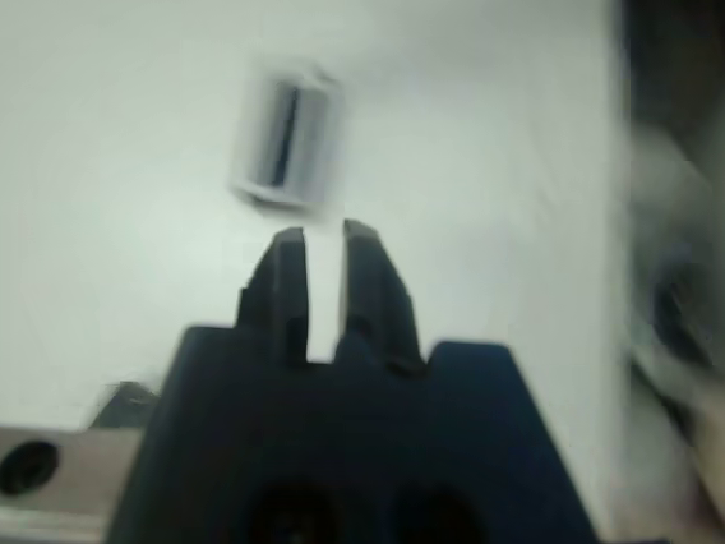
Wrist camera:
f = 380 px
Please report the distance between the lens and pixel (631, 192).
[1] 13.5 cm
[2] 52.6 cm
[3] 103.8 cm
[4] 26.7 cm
4

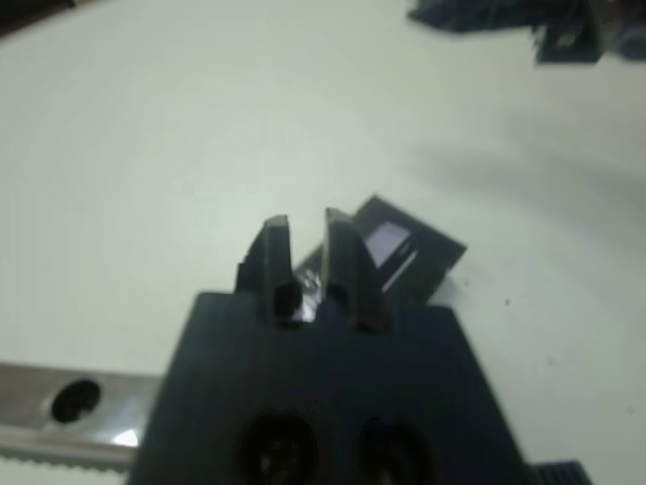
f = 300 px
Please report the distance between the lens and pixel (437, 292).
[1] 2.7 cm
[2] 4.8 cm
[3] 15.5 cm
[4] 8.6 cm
3

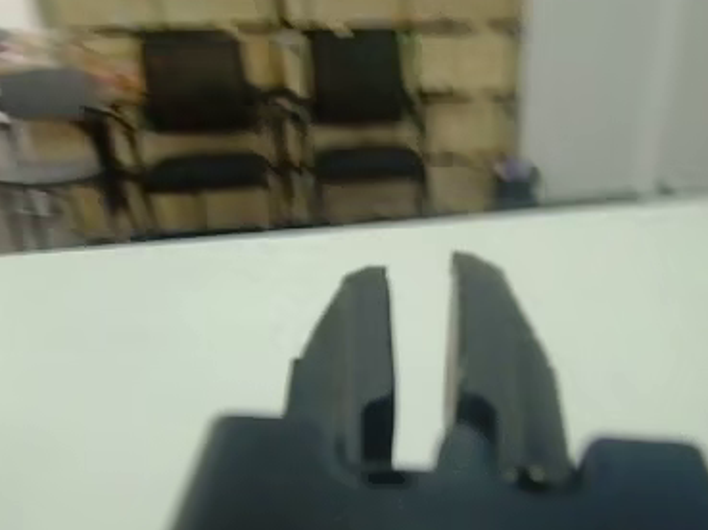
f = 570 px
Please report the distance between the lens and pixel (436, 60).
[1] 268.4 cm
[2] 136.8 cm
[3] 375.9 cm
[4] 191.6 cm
1

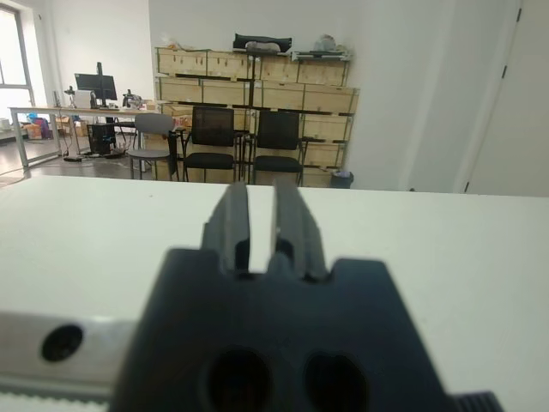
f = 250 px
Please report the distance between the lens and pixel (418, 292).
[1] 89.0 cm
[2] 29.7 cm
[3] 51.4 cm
2

